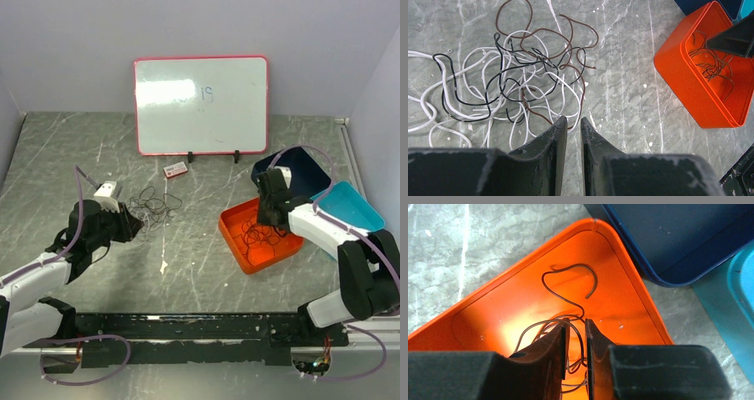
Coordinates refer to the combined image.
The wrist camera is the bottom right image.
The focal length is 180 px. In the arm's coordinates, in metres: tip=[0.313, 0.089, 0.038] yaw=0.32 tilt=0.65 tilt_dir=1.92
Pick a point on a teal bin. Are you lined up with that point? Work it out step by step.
Teal bin: pixel (738, 285)
Where the gripper would land if lowered vertically: (579, 313)
Gap right in the picture ≈ 0.106 m
Gap up in the picture ≈ 0.037 m
Picture right, in the arm's axes = (cos(yaw), sin(yaw)) = (cos(0.32), sin(0.32)) = (0.949, 0.315)
Picture up, in the arm's axes = (-sin(yaw), cos(yaw)) = (-0.315, 0.949)
Move = gap right · picture right + gap up · picture up = 0.106 · (0.949, 0.315) + 0.037 · (-0.315, 0.949) = (0.089, 0.069) m
New position = tip + move = (0.313, 0.089) + (0.089, 0.069) = (0.402, 0.158) m
Length of the move = √(0.089² + 0.069²) = 0.113 m
Lined up (within 0.02 m)? 0.113 ≥ 0.02, so no
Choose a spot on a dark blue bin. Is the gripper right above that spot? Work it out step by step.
Dark blue bin: pixel (685, 236)
Where the gripper would land if lowered vertically: (579, 313)
Gap right in the picture ≈ 0.096 m
Gap up in the picture ≈ 0.074 m
Picture right, in the arm's axes = (cos(yaw), sin(yaw)) = (cos(0.32), sin(0.32)) = (0.949, 0.315)
Picture up, in the arm's axes = (-sin(yaw), cos(yaw)) = (-0.315, 0.949)
Move = gap right · picture right + gap up · picture up = 0.096 · (0.949, 0.315) + 0.074 · (-0.315, 0.949) = (0.068, 0.100) m
New position = tip + move = (0.313, 0.089) + (0.068, 0.100) = (0.381, 0.189) m
Length of the move = √(0.068² + 0.100²) = 0.121 m
Lined up (within 0.02 m)? 0.121 ≥ 0.02, so no
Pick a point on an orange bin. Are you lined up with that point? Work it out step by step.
Orange bin: pixel (510, 269)
Where the gripper would land if lowered vertically: (579, 313)
Gap right in the picture ≈ -0.042 m
Gap up in the picture ≈ 0.046 m
Picture right, in the arm's axes = (cos(yaw), sin(yaw)) = (cos(0.32), sin(0.32)) = (0.949, 0.315)
Picture up, in the arm's axes = (-sin(yaw), cos(yaw)) = (-0.315, 0.949)
Move = gap right · picture right + gap up · picture up = -0.042 · (0.949, 0.315) + 0.046 · (-0.315, 0.949) = (-0.054, 0.030) m
New position = tip + move = (0.313, 0.089) + (-0.054, 0.030) = (0.259, 0.119) m
Length of the move = √((-0.054)² + 0.030²) = 0.062 m
Lined up (within 0.02 m)? 0.062 ≥ 0.02, so no
